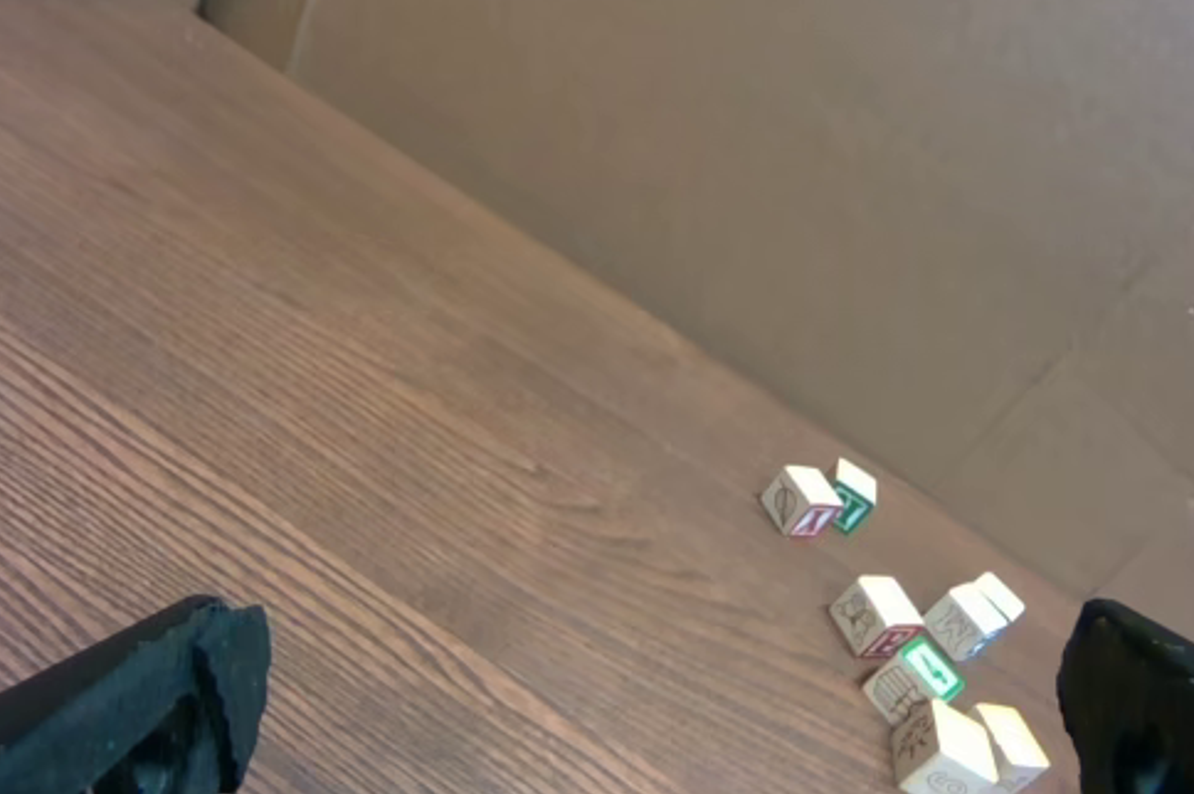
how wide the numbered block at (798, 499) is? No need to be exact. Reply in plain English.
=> Approximately 4 cm.
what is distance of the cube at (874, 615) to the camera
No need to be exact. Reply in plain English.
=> 41 cm.
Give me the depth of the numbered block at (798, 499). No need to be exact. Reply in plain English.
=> I'd estimate 47 cm.
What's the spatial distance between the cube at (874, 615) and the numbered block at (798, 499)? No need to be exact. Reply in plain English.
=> Best guess: 8 cm.
